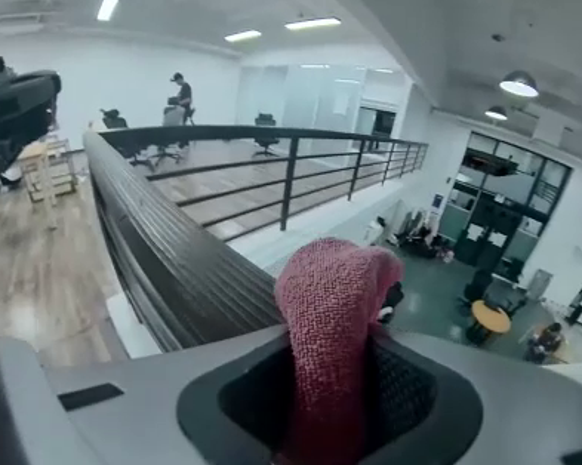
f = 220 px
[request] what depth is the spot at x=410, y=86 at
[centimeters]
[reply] 344.3 cm
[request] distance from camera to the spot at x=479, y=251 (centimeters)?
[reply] 621.2 cm
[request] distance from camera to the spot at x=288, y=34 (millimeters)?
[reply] 4800 mm
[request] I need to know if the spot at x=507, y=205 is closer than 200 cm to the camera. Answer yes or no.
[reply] No
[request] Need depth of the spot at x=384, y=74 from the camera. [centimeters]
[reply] 590.8 cm
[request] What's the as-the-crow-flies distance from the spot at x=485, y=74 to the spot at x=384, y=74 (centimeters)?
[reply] 340.6 cm
